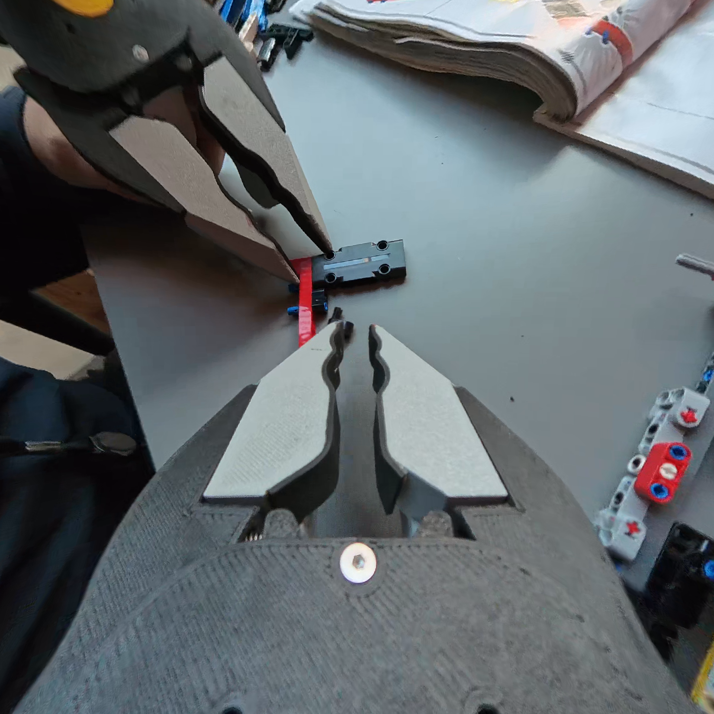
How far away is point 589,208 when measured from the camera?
0.163 metres

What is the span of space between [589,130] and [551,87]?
32 mm

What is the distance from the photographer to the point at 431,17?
19.3cm

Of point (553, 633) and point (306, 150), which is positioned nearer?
point (553, 633)

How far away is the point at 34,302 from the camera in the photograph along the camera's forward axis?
1.170ft

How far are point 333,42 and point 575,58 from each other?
0.197m

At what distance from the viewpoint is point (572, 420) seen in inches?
5.38

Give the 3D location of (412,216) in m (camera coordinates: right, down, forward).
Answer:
(0.035, -0.088, 0.187)

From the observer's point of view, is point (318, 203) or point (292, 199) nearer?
point (292, 199)

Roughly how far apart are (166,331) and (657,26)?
342mm

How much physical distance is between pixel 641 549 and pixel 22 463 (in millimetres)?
336

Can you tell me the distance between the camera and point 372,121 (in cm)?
21.7

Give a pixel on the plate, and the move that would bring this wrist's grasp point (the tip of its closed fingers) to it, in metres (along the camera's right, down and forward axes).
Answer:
(363, 263), offset (0.004, -0.042, 0.025)

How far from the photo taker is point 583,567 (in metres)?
0.053

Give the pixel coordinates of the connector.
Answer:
(338, 314)

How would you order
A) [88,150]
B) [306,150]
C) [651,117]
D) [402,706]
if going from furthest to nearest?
[306,150] > [651,117] > [88,150] > [402,706]

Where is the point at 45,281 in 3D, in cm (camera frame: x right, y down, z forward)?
(-28.7, -6.9, 27.5)

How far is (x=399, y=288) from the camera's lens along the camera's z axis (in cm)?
17.5

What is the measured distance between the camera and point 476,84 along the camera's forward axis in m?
0.205
